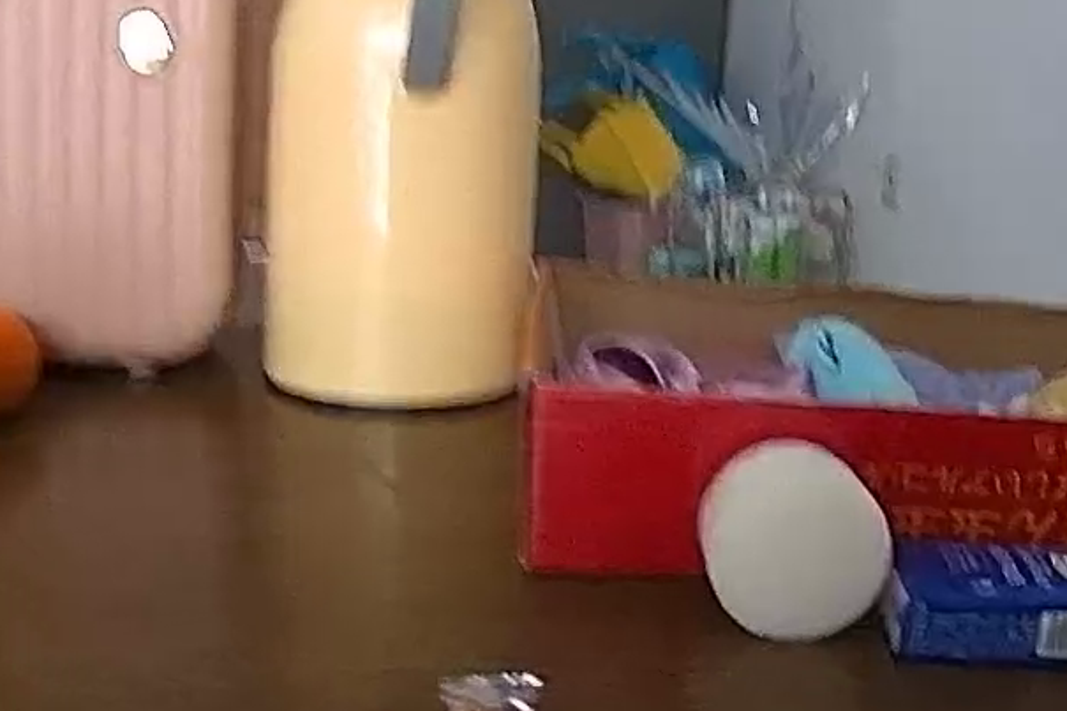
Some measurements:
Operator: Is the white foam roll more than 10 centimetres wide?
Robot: no
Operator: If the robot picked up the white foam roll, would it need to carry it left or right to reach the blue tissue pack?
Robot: right
